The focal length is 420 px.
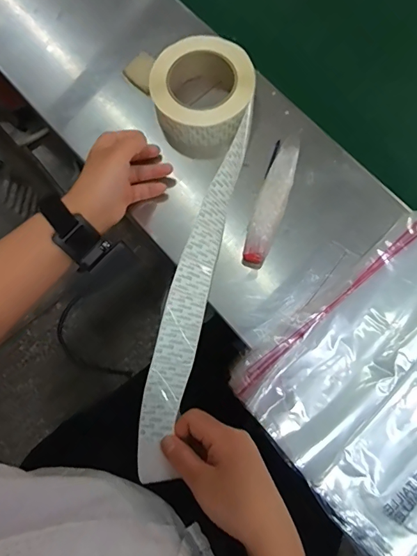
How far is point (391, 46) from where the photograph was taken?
2.500ft

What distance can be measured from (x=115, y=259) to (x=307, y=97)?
2.114 ft

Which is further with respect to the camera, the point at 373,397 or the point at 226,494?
the point at 373,397

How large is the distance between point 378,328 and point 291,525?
0.689ft

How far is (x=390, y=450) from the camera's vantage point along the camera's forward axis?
40.2cm

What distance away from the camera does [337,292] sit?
1.458 feet

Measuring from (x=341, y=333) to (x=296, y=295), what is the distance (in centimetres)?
6.0

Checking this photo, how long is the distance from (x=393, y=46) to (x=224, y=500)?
0.802m

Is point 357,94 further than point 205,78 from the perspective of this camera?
Yes

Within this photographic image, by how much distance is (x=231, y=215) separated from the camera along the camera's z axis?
0.485 m

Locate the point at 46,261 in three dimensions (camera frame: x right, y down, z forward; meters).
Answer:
(-0.152, -0.016, 0.394)

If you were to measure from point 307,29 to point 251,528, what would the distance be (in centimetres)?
84.9

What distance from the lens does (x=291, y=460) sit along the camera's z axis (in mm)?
409

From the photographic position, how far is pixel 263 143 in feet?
1.662

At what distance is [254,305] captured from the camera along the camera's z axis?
45.6 centimetres

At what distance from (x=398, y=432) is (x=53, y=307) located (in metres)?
0.988

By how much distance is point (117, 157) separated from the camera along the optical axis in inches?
16.37

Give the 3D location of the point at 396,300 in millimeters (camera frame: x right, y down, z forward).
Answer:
(197, 23, 441)

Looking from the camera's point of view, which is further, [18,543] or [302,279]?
[302,279]

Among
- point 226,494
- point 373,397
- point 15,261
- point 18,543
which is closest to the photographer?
point 18,543

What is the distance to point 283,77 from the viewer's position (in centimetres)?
85.8

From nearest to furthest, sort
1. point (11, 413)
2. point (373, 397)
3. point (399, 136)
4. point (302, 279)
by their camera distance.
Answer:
point (373, 397) < point (302, 279) < point (399, 136) < point (11, 413)

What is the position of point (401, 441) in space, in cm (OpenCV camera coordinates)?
(18.4, 15.6, 40.3)
